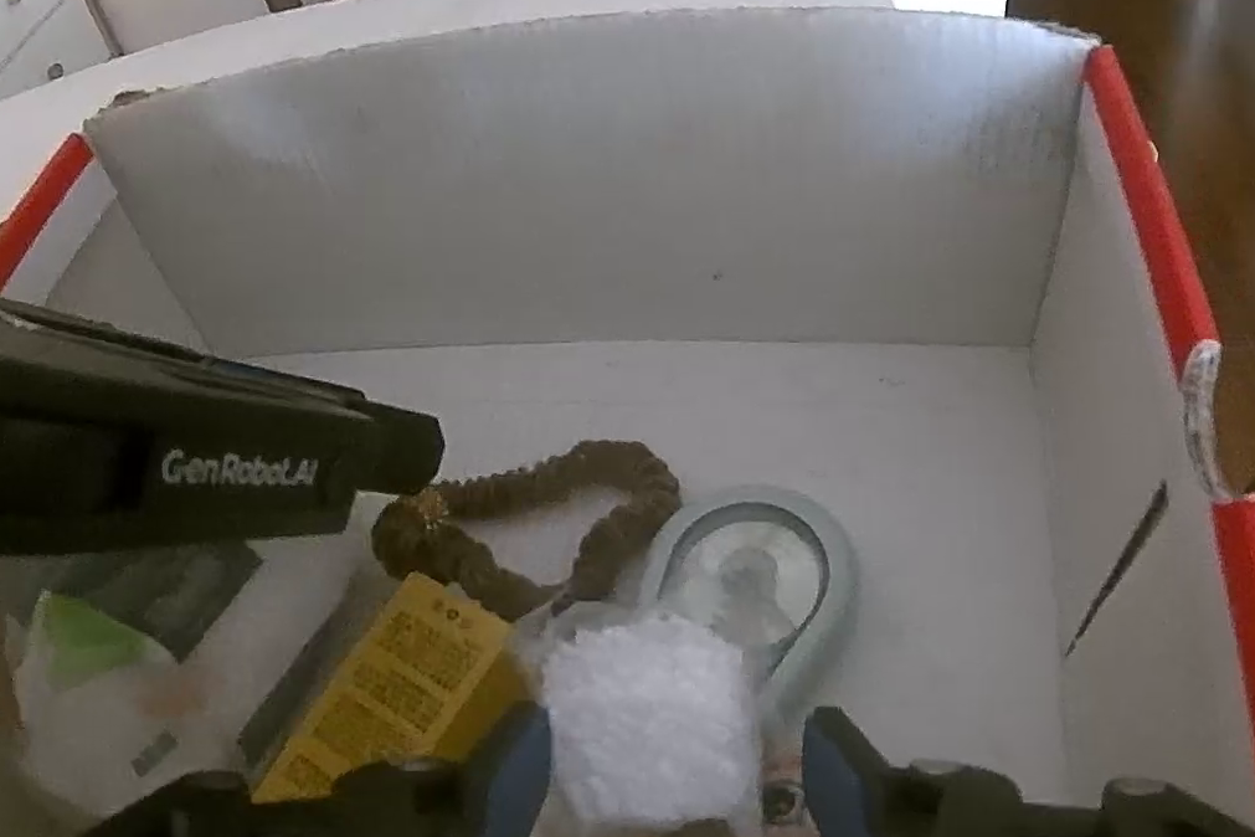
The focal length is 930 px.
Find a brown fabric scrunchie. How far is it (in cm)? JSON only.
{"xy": [413, 534], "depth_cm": 22.6}
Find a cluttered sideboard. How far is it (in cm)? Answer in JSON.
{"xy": [6, 19], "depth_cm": 84.7}
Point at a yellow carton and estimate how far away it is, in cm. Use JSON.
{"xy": [427, 681], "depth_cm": 19.7}
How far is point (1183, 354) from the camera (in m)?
0.135
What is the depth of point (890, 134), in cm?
21.0
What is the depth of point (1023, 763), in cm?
20.4
